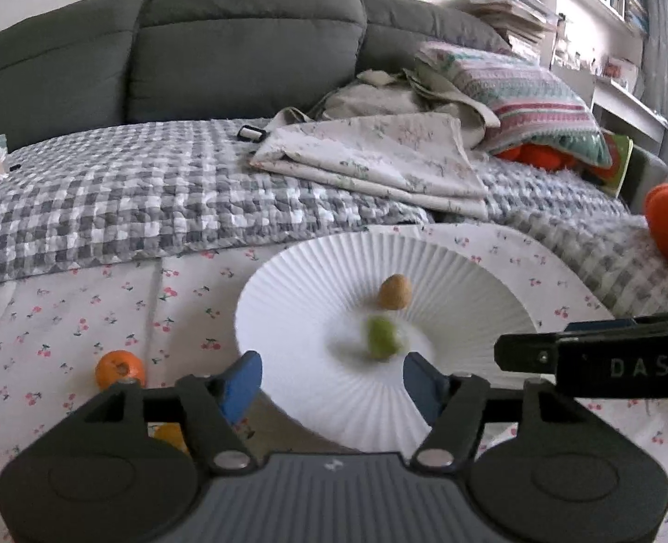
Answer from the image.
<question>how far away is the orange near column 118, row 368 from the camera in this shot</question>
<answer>~18.8 centimetres</answer>
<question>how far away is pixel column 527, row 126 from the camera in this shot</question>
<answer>~50.3 centimetres</answer>
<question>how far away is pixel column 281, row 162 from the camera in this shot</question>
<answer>~39.4 centimetres</answer>
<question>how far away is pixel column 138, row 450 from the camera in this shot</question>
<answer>~5.6 centimetres</answer>
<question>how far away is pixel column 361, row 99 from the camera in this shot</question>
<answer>~61.6 centimetres</answer>
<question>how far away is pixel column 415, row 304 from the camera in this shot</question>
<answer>~28.6 centimetres</answer>
